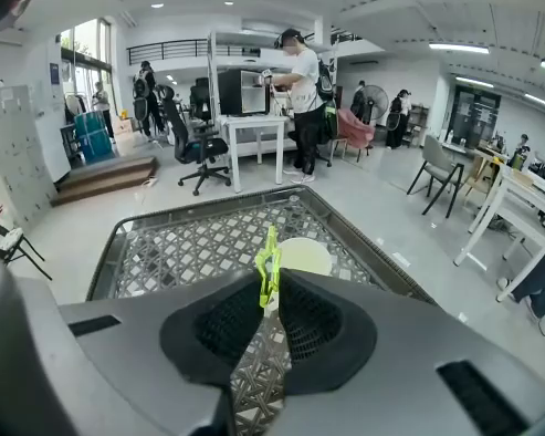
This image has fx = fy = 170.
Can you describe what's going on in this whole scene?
This is a wide-angle view of a bright indoor workspace with white walls, a shiny floor, desks, chairs and several people in the background. In the foreground, a dark gripper is over a dark-rimmed tray or table with a patterned surface and a pale round item on it. A bright yellow-green object is between the gripper's jaws.
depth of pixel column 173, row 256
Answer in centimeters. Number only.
34.7
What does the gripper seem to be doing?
Handling a small yellow-green object
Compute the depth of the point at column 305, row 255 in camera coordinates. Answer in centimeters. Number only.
24.8
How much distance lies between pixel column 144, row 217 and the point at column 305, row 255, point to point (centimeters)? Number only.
44.9
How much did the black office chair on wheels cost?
I can't tell the chair's price from a photo.
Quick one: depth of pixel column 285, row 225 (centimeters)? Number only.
44.8
